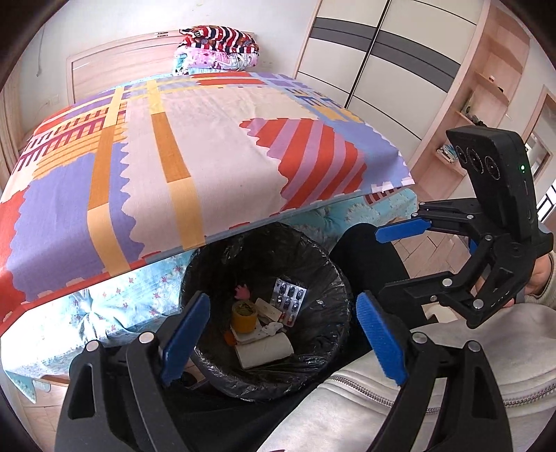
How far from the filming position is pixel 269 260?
381 mm

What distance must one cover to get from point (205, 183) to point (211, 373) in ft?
0.69

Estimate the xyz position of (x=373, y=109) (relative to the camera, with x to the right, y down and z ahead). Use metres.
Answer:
(0.801, -1.160, 1.541)

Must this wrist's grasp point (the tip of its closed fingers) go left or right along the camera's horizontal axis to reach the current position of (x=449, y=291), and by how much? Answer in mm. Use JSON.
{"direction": "right", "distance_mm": 104}

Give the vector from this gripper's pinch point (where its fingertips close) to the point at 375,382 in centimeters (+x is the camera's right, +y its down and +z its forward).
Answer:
(8.2, 9.4, 1.5)

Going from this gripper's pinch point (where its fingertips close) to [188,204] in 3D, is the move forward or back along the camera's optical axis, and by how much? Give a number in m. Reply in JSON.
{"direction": "forward", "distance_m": 0.057}

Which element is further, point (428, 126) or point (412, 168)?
point (412, 168)

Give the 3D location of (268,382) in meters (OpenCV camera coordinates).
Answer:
(-0.019, 0.169, 0.209)

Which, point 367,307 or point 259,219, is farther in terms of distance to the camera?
point 259,219

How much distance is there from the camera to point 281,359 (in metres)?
0.34

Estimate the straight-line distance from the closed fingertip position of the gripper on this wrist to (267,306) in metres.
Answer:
0.29

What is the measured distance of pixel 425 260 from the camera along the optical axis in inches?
52.35

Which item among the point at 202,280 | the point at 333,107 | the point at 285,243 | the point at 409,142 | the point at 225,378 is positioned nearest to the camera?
the point at 225,378

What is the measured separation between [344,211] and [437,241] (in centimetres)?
145.0

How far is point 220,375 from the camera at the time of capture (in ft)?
0.64

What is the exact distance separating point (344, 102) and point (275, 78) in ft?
5.20

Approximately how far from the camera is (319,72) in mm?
1749

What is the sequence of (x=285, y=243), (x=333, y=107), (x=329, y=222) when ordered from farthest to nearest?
(x=329, y=222) > (x=333, y=107) > (x=285, y=243)

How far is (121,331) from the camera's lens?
0.987ft

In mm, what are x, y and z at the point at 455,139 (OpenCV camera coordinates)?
(152, -87, 127)

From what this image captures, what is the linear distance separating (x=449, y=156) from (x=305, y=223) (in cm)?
180.5

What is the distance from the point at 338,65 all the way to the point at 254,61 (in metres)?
0.87

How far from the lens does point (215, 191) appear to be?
20.1cm

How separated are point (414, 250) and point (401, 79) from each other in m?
1.41

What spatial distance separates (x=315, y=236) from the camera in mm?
559

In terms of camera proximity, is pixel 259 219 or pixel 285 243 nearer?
pixel 259 219

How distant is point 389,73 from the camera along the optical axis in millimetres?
1253
